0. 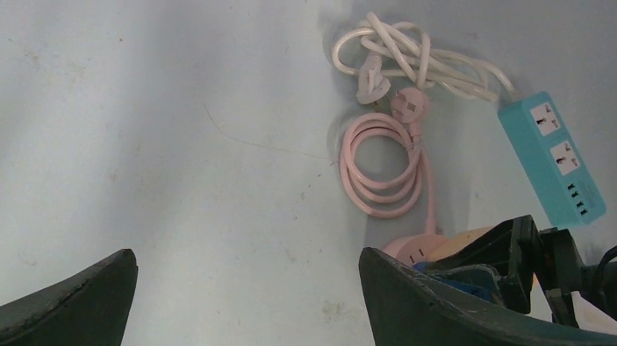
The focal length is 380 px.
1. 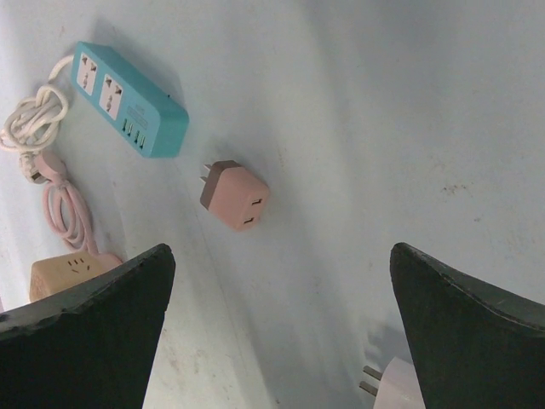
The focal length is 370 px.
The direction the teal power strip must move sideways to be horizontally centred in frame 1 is right.
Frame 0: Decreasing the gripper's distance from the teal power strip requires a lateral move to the right.
